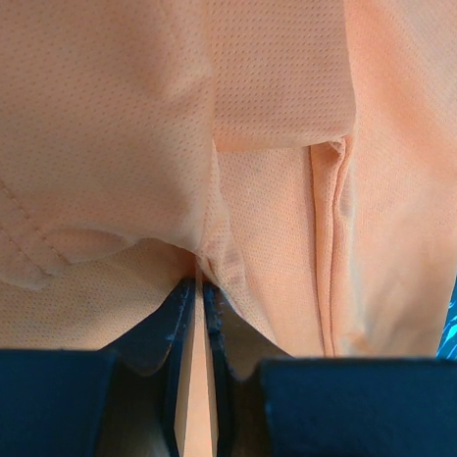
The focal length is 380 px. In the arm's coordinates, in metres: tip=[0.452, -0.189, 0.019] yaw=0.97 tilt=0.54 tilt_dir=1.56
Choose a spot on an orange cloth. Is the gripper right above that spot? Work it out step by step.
Orange cloth: at (87, 151)
Spot straight below the gripper: (196, 288)
Gap right in the picture ≈ -0.033 m
Gap up in the picture ≈ 0.061 m
Picture right, in the arm's axes = (cos(yaw), sin(yaw)) = (cos(0.97), sin(0.97)) = (0.565, 0.825)
Picture up, in the arm's axes = (-sin(yaw), cos(yaw)) = (-0.825, 0.565)
Move = gap right × picture right + gap up × picture up = -0.033 × (0.565, 0.825) + 0.061 × (-0.825, 0.565) = (-0.069, 0.007) m
Goal = tip + move = (0.452, -0.189) + (-0.069, 0.007) = (0.383, -0.182) m
Distance to move = √((-0.069)² + 0.007²) = 0.069 m
Lined up (within 0.02 m)? 0.069 ≥ 0.02, so no
